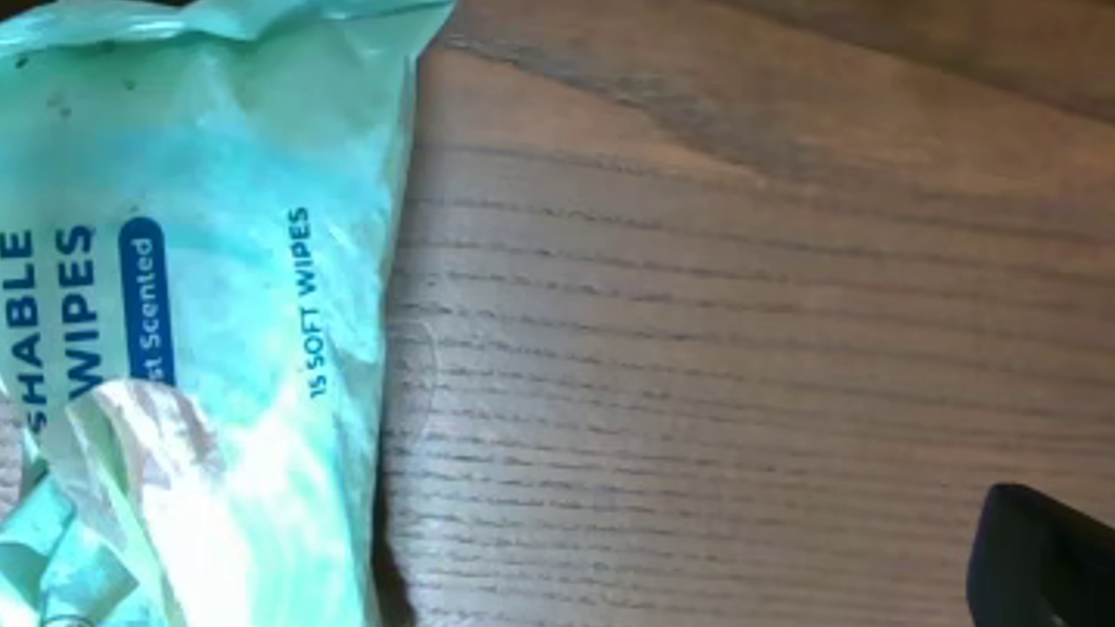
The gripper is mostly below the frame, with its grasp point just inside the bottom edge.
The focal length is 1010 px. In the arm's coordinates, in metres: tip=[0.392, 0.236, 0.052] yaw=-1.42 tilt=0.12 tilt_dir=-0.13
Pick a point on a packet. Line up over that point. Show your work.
Packet: pixel (110, 187)
Where the gripper would land: (422, 343)
Gap right in the image ≈ -0.033 m
Gap up in the image ≈ 0.034 m
Image right, in the arm's axes = (cos(yaw), sin(yaw)) = (cos(-1.42), sin(-1.42)) = (0.150, -0.989)
Image up, in the arm's axes = (-sin(yaw), cos(yaw)) = (0.989, 0.150)
Move = gap right × image right + gap up × image up = -0.033 × (0.150, -0.989) + 0.034 × (0.989, 0.150) = (0.029, 0.038) m
Target = tip + move = (0.392, 0.236) + (0.029, 0.038) = (0.421, 0.274) m
Length of the move = √(0.029² + 0.038²) = 0.048 m
Lined up before the move (within 0.02 m)? 0.048 ≥ 0.02, so no
